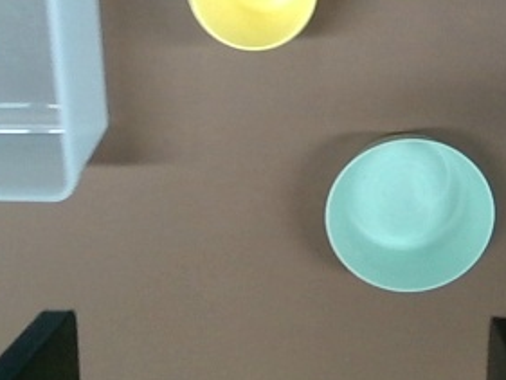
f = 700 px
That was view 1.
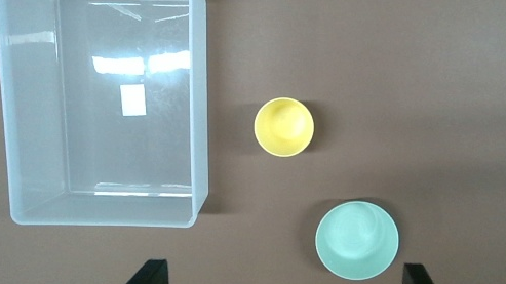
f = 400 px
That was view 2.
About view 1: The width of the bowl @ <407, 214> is 12.6 centimeters.
